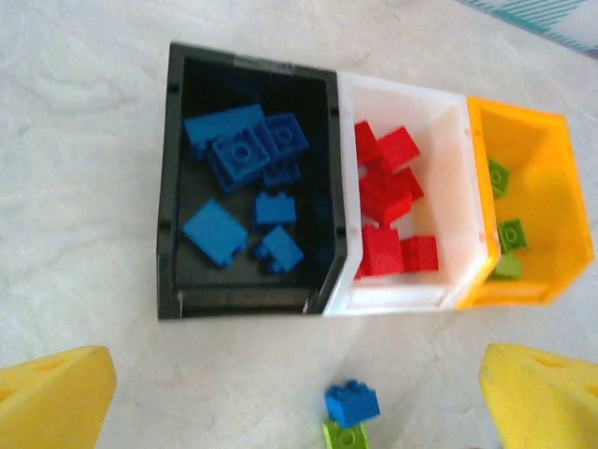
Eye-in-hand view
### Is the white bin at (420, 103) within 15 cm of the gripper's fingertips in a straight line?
No.

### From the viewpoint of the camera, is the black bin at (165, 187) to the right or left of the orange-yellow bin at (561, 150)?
Left.

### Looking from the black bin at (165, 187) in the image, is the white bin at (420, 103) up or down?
Up.

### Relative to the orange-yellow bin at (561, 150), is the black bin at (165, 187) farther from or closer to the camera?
Closer.

